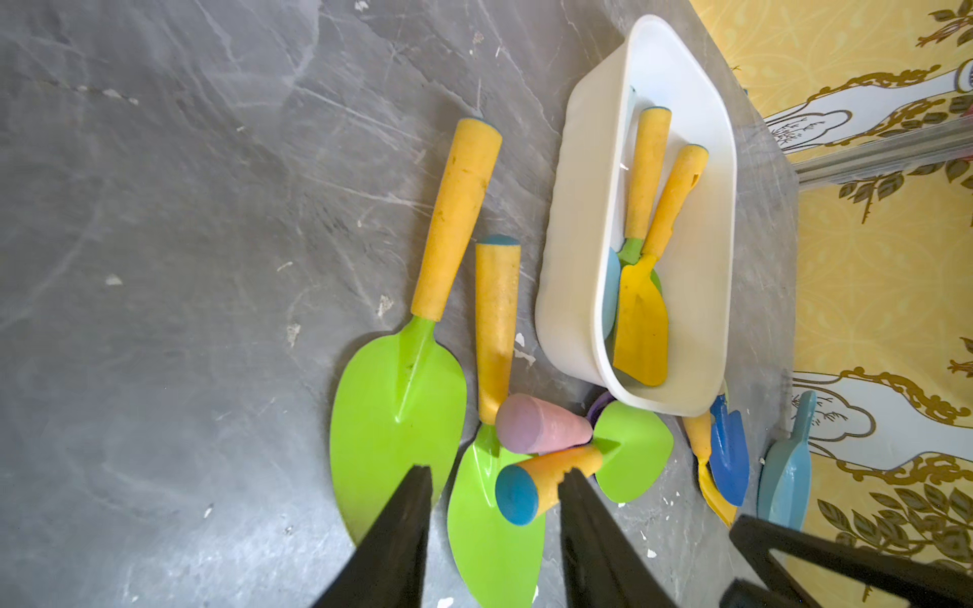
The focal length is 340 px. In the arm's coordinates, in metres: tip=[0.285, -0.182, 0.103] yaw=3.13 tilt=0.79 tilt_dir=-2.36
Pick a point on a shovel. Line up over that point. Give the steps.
Shovel: at (400, 400)
Where the gripper would land: (378, 411)
Error right in the picture ≈ 0.013 m
Error up in the picture ≈ 0.004 m
Picture right, in the arm's axes = (cos(yaw), sin(yaw)) = (cos(3.13), sin(3.13)) = (-1.000, 0.012)
Picture up, in the arm's axes = (-sin(yaw), cos(yaw)) = (-0.012, -1.000)
Move = error right × picture right + error up × picture up = 0.013 × (-1.000, 0.012) + 0.004 × (-0.012, -1.000) = (-0.013, -0.004) m
Target = tip + move = (0.285, -0.182) + (-0.013, -0.004) = (0.272, -0.186) m
Distance to move = √((-0.013)² + (-0.004)²) = 0.014 m
Lined up before the move (within 0.02 m)? 0.014 < 0.02, so yes
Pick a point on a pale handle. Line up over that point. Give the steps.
Pale handle: at (474, 150)
Where the gripper would land: (378, 411)
Error right in the picture ≈ 0.036 m
Error up in the picture ≈ 0.124 m
Picture right, in the arm's axes = (cos(yaw), sin(yaw)) = (cos(3.13), sin(3.13)) = (-1.000, 0.012)
Picture up, in the arm's axes = (-sin(yaw), cos(yaw)) = (-0.012, -1.000)
Move = error right × picture right + error up × picture up = 0.036 × (-1.000, 0.012) + 0.124 × (-0.012, -1.000) = (-0.037, -0.124) m
Target = tip + move = (0.285, -0.182) + (-0.037, -0.124) = (0.248, -0.306) m
Distance to move = √((-0.037)² + (-0.124)²) = 0.129 m
Lined up before the move (within 0.02 m)? 0.129 ≥ 0.02, so no
